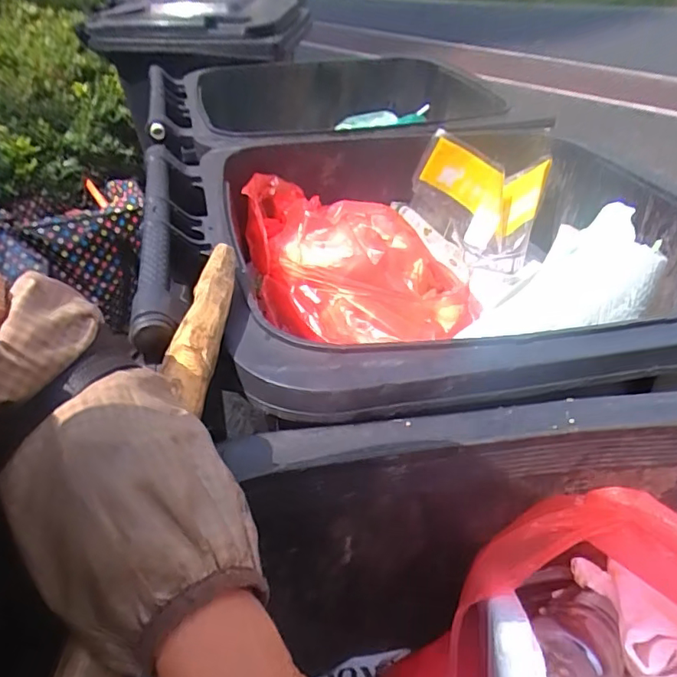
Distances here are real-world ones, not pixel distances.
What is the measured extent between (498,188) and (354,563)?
61.4cm

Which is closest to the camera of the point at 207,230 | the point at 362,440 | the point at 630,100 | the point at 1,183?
the point at 362,440

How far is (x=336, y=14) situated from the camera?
2.450 meters

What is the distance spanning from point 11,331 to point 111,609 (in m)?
0.134

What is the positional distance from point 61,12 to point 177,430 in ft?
7.864

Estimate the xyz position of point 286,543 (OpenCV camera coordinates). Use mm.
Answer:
(-39, 156, 409)

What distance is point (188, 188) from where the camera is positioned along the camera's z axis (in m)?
0.684

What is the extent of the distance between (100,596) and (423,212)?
2.562ft

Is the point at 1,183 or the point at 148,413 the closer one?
the point at 148,413

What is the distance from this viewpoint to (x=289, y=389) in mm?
399

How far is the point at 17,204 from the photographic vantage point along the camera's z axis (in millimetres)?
1608

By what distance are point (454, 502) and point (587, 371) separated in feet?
0.497

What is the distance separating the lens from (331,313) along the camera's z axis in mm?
672

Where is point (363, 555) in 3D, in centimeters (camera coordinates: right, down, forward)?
(2.0, 17.8, 44.2)

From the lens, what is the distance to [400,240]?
711mm

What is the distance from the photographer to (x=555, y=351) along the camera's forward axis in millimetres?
430

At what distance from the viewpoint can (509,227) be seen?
0.877 metres

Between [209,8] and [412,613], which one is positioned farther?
[209,8]

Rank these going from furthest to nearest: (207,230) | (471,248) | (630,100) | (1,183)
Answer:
1. (1,183)
2. (630,100)
3. (471,248)
4. (207,230)

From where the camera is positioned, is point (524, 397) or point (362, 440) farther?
point (524, 397)

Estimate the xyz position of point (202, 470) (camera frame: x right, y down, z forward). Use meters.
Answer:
(-0.068, 0.066, 0.270)

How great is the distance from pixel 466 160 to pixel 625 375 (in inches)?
17.84

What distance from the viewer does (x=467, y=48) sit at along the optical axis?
2.171 metres
